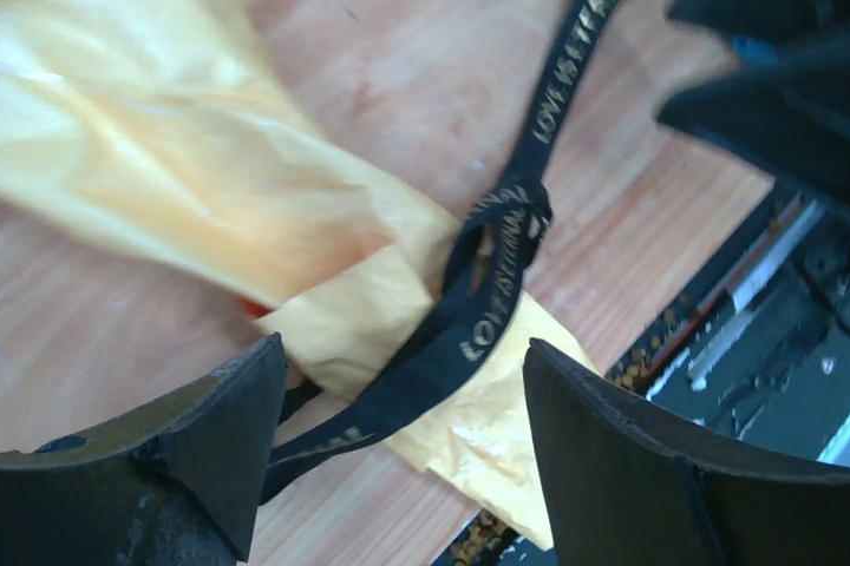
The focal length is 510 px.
Q1. Compared with the spot now at the image centre, does the paper at [103, 109] slip out of the picture earlier or later when the camera turns left?
A1. Later.

Q2. If you were moving the paper at [103, 109] instead, would you move it left or right, as the camera sees it, to put it dead centre?
A2. Right.

